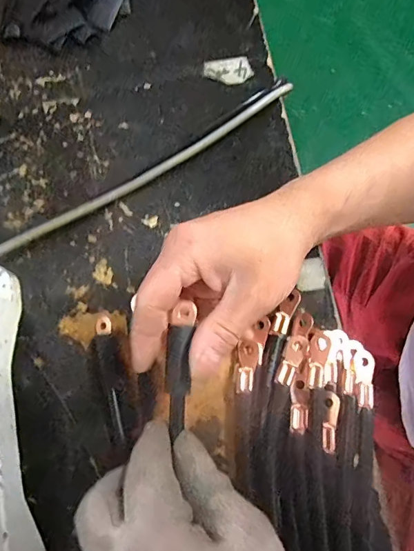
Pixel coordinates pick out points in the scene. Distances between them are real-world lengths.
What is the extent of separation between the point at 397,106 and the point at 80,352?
121.3cm

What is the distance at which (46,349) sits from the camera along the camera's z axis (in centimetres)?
32.0

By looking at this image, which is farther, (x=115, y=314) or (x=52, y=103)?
(x=52, y=103)

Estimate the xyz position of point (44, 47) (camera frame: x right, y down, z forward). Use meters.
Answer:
(-0.142, -0.200, 0.375)

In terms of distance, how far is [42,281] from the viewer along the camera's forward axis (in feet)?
1.092

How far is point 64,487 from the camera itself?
299mm

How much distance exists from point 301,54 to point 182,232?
139.8 centimetres

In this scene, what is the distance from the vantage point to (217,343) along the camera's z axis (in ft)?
0.797

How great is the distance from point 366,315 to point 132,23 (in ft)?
1.238

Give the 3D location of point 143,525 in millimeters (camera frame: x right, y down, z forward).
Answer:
(-29, 114, 195)

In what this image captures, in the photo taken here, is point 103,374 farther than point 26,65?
No

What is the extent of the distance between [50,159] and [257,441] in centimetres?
27.2

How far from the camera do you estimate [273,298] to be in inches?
9.77

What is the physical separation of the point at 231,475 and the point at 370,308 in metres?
0.268

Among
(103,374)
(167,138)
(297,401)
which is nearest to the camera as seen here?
(297,401)

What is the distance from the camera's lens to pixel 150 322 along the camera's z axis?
24.7 cm

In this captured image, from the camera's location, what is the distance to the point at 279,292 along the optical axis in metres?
0.249

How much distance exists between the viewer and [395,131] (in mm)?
303

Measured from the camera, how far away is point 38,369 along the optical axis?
1.041 ft

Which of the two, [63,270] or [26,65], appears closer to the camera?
[63,270]

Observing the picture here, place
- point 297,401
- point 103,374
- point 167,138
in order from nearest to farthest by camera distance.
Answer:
point 297,401 → point 103,374 → point 167,138

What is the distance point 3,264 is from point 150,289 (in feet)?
0.520

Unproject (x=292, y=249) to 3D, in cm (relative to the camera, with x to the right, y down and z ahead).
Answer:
(5.2, -1.6, 25.5)
